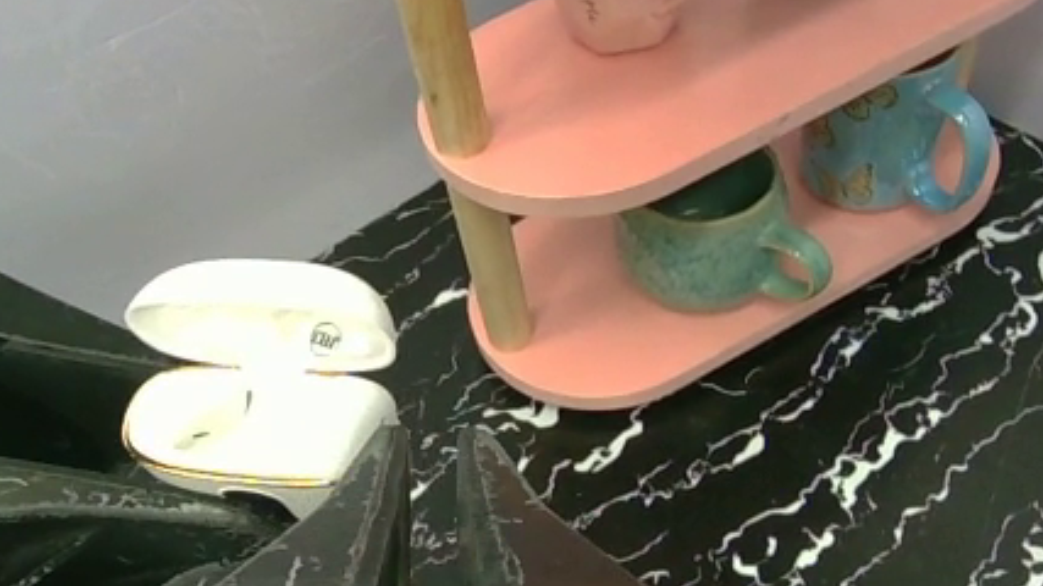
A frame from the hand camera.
Taking depth into account, the white charging case at <272, 411> and the teal ceramic mug at <712, 245> are 42.8 centimeters apart.
A gripper closing on the lid at <284, 313> needs an opening of about 2.0 centimeters.
The overall length of the lid at <284, 313> works out to 5.1 centimeters.
Of the white charging case and the teal ceramic mug at <712, 245>, the one in front from the camera's view is the white charging case.
Relative to the camera, the lid at <284, 313> sits at a depth of 17.8 centimeters.
